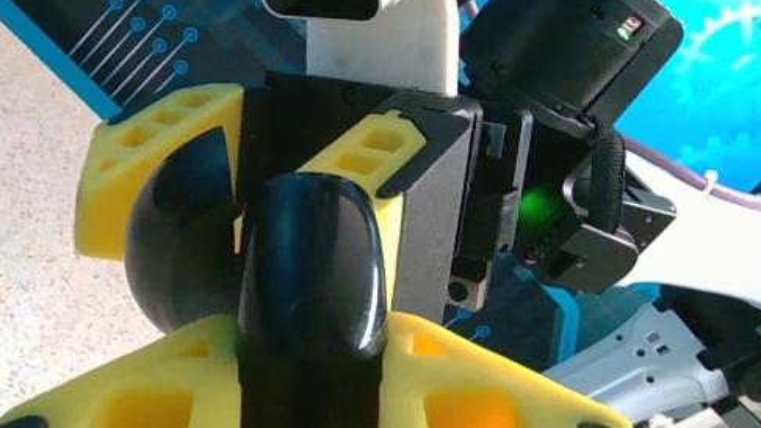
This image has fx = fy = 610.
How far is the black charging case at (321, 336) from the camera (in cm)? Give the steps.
Actual span ≈ 1.8 cm
Edge pixels: (240, 331), (385, 340)
Span in pixels = √((385 − 240)² + (340 − 331)²) = 145 px
Depth = focal length × actual span / span in pixels = 610 × 1.8 / 145 = 7.6 cm
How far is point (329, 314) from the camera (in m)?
0.072
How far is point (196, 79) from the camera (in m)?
0.757
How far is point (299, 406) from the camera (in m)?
0.072
